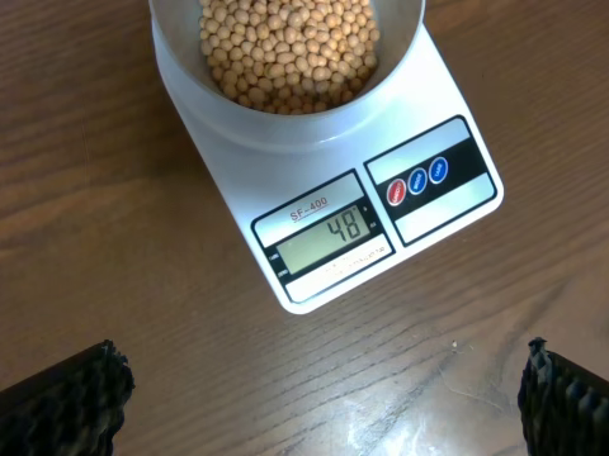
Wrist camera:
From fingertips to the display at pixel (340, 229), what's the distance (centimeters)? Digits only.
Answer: 14.7
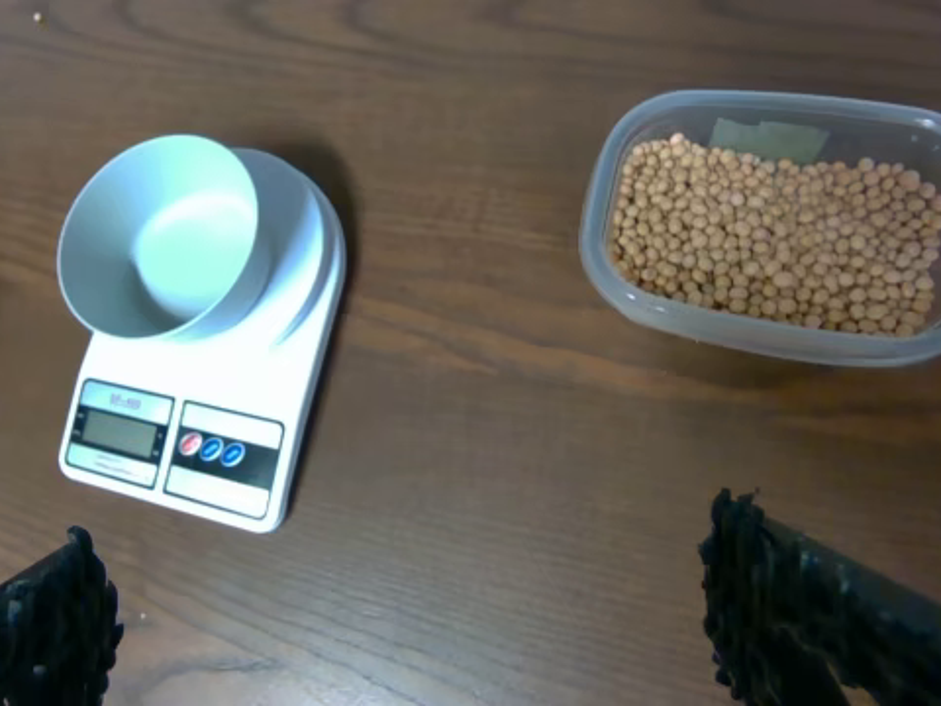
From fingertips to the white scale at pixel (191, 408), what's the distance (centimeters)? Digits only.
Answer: 30.2
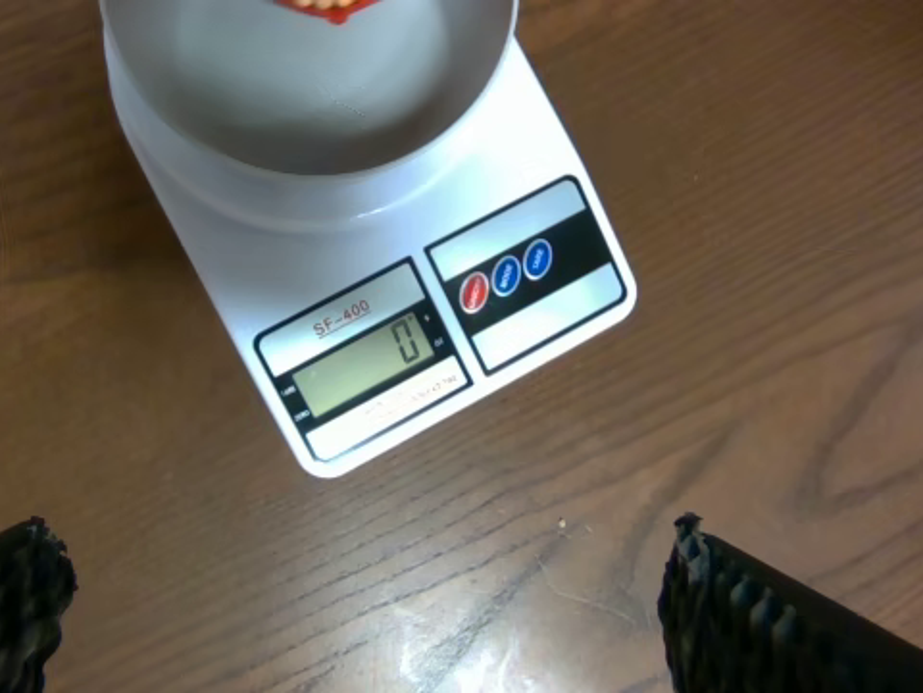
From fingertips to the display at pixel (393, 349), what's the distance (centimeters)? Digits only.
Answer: 14.7
